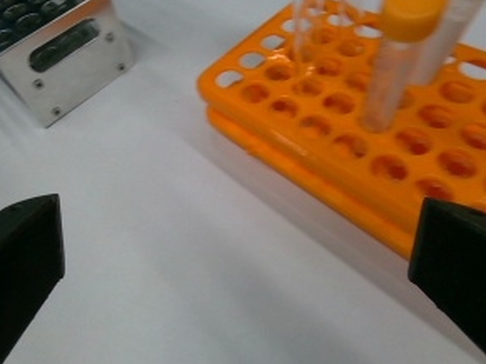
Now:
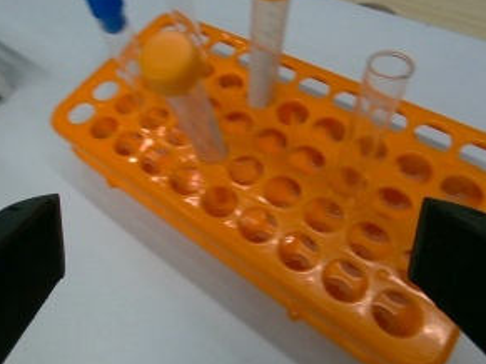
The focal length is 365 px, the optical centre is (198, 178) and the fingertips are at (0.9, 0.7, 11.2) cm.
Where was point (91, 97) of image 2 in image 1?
[237, 65]
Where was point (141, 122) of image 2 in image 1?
[294, 89]
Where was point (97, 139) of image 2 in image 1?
[244, 103]
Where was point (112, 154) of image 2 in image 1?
[261, 118]
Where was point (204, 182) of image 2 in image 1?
[368, 151]
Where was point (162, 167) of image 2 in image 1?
[317, 134]
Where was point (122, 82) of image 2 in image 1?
[267, 54]
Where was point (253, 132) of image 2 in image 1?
[415, 107]
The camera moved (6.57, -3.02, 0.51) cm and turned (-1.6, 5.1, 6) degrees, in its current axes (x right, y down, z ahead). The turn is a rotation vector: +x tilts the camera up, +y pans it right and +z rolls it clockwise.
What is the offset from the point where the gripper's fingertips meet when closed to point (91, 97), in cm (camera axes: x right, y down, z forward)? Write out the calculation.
Same point in image 1: (237, 65)
Lens distortion: small
Corrected for the turn = (237, 65) rotated by (1.6, -5.1, -6) degrees = (192, 52)
Disparity in x = 192 - 91 = 101 px
Pixels from centre = 192 - 198 = -6 px
Depth = (focal length * move right - pixels from centre * move ahead) / disparity = (365 * 6.57 - (-6) * 0.51) / 101 = (2398.05 - (-3.06)) / 101 = 2401.11 / 101 = 23.8 cm
Right of the camera = (x - centre x) * depth / focal length = (91 - 198) * 23.8 / 365 = -7.0 cm
Down from the camera = (y - centre y) * depth / focal length = (97 - 178) * 23.8 / 365 = -5.3 cm
Offset = (right, down, depth) - fingertips = (-7.0, -5.3, 23.8) - (0.9, 0.7, 11.2) = (-7.9, -6.0, 12.6) cm
If I closed now, would that point be between the fingertips? no
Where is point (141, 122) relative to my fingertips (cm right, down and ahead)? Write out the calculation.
Same point in image 1: (294, 89)
Lens distortion: small
Corrected for the turn = (294, 89) rotated by (1.6, -5.1, -6) degrees = (250, 72)
Disparity in x = 250 - 141 = 109 px
Pixels from centre = 250 - 198 = 52 px
Depth = (focal length * move right - pixels from centre * move ahead) / disparity = (365 * 6.57 - 52 * 0.51) / 109 = (2398.05 - 26.52) / 109 = 2371.53 / 109 = 21.8 cm
Right of the camera = (x - centre x) * depth / focal length = (141 - 198) * 21.8 / 365 = -3.4 cm
Down from the camera = (y - centre y) * depth / focal length = (122 - 178) * 21.8 / 365 = -3.3 cm
Offset = (right, down, depth) - fingertips = (-3.4, -3.3, 21.8) - (0.9, 0.7, 11.2) = (-4.3, -4.0, 10.6) cm
If I closed now, would that point be between the fingertips? no
